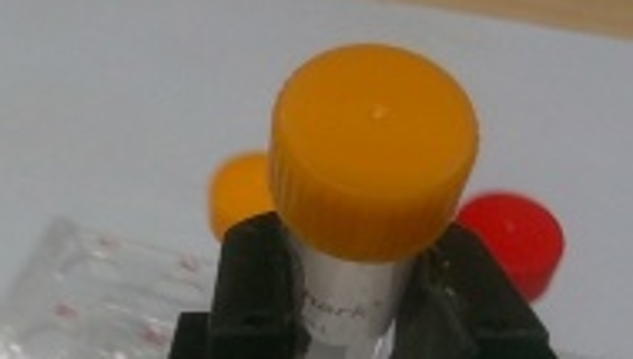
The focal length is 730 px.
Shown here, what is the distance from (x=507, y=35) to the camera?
39.7cm

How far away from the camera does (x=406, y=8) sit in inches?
16.06

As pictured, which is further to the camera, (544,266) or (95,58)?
(95,58)

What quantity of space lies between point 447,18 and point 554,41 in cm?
5.7

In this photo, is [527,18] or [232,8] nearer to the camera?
[232,8]

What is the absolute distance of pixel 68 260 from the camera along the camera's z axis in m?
0.193

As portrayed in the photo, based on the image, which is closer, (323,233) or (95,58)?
(323,233)

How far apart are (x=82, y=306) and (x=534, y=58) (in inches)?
11.05

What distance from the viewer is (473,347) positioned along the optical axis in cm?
7.2

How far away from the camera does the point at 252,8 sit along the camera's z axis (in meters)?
0.399

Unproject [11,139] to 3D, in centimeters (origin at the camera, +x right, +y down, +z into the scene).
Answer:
(-13.7, -1.8, 32.0)

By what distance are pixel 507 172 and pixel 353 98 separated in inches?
10.92

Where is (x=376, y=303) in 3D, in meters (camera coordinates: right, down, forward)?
(0.007, 0.014, 0.084)

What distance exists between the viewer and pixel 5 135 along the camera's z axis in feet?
1.054

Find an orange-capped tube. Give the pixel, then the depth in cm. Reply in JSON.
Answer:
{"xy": [373, 196], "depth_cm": 5.7}

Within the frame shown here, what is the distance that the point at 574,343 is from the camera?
0.881ft

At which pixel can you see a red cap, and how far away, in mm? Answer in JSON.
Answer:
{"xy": [514, 243], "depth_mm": 133}

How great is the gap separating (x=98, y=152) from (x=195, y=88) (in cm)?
6.0

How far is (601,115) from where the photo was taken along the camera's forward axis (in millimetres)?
356
